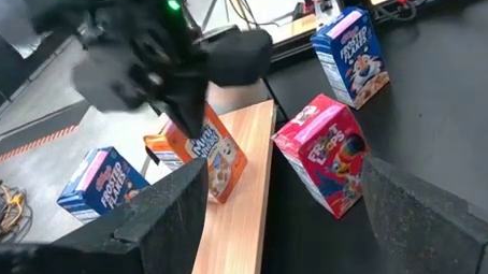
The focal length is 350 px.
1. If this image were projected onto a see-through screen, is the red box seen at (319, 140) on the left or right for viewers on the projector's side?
right
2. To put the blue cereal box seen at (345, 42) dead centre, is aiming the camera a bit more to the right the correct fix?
yes
